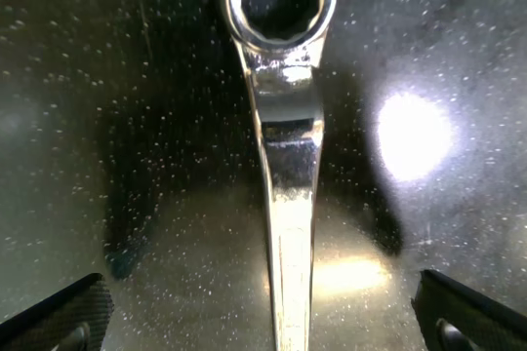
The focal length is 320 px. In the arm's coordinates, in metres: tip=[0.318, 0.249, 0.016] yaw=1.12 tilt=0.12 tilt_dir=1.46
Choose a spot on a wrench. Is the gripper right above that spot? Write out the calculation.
Wrench: pixel (279, 61)
Where the gripper would land: (254, 273)
Gap right in the picture ≈ 0.007 m
Gap up in the picture ≈ 0.066 m
Picture right, in the arm's axes = (cos(yaw), sin(yaw)) = (cos(1.12), sin(1.12)) = (0.436, 0.900)
Picture up, in the arm's axes = (-sin(yaw), cos(yaw)) = (-0.900, 0.436)
Move = gap right × picture right + gap up × picture up = 0.007 × (0.436, 0.900) + 0.066 × (-0.900, 0.436) = (-0.056, 0.035) m
New position = tip + move = (0.318, 0.249) + (-0.056, 0.035) = (0.262, 0.284) m
Length of the move = √((-0.056)² + 0.035²) = 0.066 m
Lined up (within 0.02 m)? 0.066 ≥ 0.02, so no
